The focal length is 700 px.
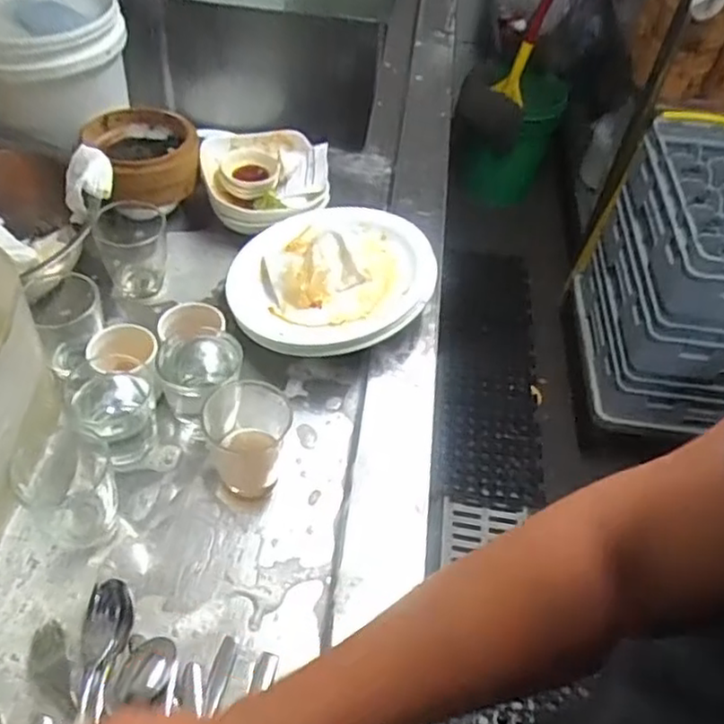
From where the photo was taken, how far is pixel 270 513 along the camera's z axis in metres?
0.643

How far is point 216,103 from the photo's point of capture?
166.7cm

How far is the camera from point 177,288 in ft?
2.736

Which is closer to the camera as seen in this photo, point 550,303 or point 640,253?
point 640,253

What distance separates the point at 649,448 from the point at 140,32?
4.979ft

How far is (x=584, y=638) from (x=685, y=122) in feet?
5.414

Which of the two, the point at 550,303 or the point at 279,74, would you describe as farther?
the point at 550,303

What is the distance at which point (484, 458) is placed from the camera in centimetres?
174.8

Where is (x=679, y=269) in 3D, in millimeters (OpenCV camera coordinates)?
(620, -181, 1376)

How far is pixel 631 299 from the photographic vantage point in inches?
63.03

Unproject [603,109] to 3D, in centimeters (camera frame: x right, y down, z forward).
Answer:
(91.8, -96.1, 267.4)

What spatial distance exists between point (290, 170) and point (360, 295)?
0.821 ft

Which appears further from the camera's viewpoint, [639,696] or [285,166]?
[285,166]

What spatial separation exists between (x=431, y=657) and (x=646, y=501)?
0.132 metres

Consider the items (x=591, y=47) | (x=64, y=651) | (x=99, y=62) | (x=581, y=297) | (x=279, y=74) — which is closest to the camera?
(x=64, y=651)

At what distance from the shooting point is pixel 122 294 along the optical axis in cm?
81.1

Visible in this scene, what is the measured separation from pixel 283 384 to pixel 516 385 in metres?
1.284

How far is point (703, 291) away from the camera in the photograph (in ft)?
4.515

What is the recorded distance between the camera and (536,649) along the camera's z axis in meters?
0.348

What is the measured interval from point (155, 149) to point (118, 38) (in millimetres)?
147

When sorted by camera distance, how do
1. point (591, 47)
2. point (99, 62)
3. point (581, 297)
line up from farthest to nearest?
point (591, 47) > point (581, 297) > point (99, 62)

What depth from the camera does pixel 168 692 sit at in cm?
53.0

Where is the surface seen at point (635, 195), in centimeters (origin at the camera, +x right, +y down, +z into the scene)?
(64.0, -39.1, 164.4)
